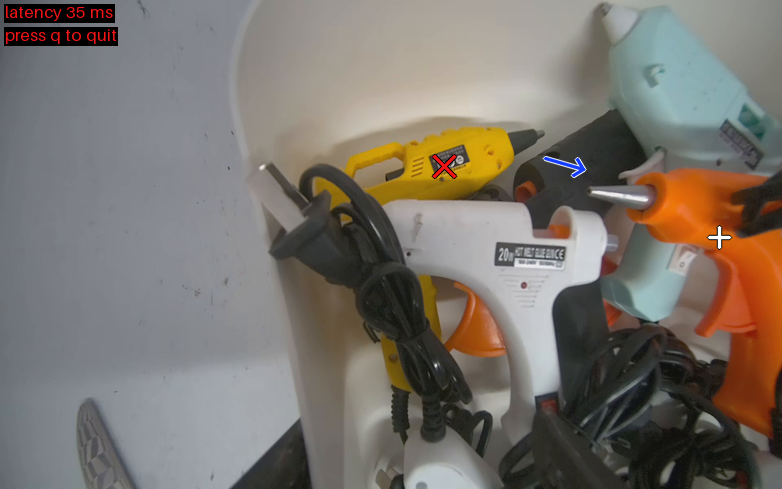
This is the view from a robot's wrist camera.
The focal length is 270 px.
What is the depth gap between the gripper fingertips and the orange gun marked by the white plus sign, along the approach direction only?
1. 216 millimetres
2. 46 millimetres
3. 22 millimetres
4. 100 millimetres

3. 22 millimetres

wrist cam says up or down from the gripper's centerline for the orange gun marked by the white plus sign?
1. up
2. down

1. up

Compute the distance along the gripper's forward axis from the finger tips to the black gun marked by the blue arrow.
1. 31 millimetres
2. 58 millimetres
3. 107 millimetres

2. 58 millimetres

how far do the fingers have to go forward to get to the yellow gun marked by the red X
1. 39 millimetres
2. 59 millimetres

2. 59 millimetres

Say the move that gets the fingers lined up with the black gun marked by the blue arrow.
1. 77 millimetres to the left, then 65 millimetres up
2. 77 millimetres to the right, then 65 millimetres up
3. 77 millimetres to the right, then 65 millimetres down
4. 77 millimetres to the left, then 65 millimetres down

2. 77 millimetres to the right, then 65 millimetres up

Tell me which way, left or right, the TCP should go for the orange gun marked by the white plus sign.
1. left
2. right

2. right

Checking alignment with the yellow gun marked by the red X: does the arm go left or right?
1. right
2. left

1. right

